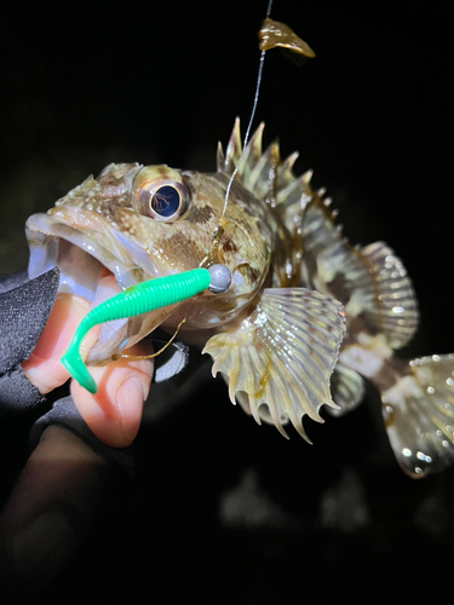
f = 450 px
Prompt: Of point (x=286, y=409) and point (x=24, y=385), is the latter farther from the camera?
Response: No.

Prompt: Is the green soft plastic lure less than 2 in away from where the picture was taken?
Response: No.

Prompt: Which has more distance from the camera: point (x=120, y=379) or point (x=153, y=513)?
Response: Point (x=153, y=513).

